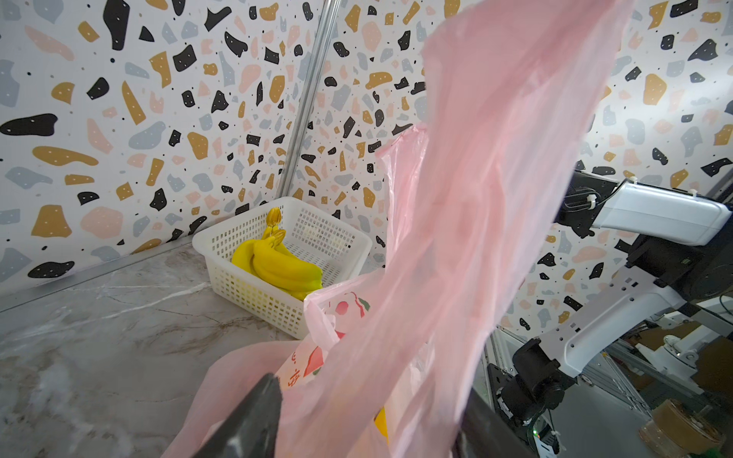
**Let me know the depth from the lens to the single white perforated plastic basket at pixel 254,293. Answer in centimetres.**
42 centimetres

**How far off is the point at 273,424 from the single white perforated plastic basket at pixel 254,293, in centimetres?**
36 centimetres

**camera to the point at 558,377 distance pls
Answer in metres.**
0.45 metres

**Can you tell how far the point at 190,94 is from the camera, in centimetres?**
46 centimetres

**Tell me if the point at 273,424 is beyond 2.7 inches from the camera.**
yes

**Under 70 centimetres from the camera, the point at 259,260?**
yes

